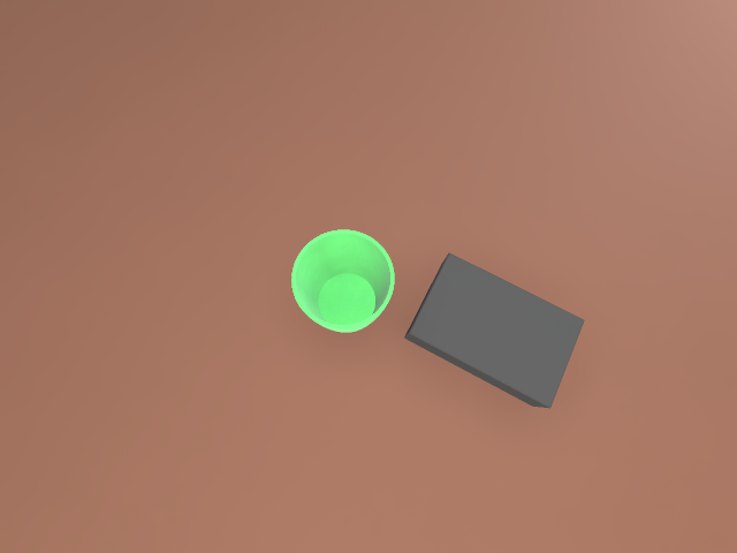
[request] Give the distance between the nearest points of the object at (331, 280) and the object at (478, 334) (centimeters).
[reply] 2.2 cm
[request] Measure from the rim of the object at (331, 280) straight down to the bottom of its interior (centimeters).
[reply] 6.3 cm
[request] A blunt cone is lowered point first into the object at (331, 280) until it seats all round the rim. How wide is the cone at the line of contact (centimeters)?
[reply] 5.4 cm
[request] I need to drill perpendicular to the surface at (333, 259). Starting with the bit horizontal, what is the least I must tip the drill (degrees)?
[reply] 7 deg
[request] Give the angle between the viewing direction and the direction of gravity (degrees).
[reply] 16 deg
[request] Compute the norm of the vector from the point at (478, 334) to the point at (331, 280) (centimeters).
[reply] 10.9 cm
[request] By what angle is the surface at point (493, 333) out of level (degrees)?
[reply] 0 deg
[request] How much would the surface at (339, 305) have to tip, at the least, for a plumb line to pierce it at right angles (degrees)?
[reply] 0 deg
